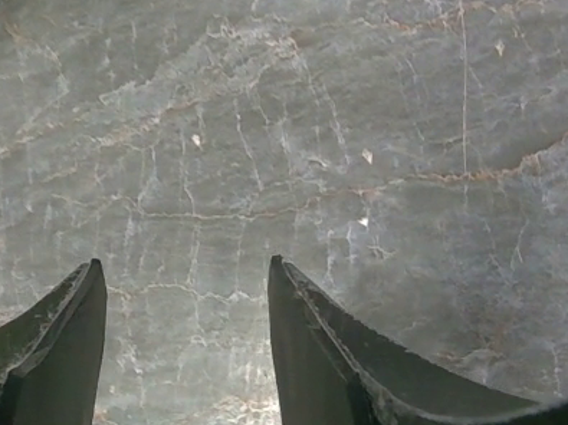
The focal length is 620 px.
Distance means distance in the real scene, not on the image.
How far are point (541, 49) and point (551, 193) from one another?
50mm

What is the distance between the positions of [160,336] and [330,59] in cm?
12.8

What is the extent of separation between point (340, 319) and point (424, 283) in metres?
0.114

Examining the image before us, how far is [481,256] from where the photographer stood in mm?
212

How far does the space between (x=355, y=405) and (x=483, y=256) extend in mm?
150

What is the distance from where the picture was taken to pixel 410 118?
23.1cm

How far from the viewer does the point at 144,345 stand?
0.245m

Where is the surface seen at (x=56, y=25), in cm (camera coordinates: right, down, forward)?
(-11.7, -9.7, 30.6)

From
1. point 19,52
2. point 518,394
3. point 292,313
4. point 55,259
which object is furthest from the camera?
point 19,52

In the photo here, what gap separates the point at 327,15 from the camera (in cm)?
25.3

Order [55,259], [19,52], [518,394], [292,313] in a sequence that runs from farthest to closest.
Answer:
1. [19,52]
2. [55,259]
3. [518,394]
4. [292,313]

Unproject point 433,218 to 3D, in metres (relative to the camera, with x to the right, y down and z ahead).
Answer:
(0.049, 0.002, 0.220)

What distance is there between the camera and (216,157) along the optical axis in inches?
10.04

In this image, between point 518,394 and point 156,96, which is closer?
point 518,394

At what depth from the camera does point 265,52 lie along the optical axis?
0.259 meters

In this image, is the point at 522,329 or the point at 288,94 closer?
the point at 522,329

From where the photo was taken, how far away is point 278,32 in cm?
25.9

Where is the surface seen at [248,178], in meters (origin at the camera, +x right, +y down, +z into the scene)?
(-0.015, -0.013, 0.247)

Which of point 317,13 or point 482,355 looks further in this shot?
point 317,13

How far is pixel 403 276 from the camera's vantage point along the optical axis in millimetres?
219

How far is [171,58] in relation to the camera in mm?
275

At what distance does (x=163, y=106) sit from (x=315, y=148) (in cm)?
7.5

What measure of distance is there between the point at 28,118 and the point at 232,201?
12.7cm
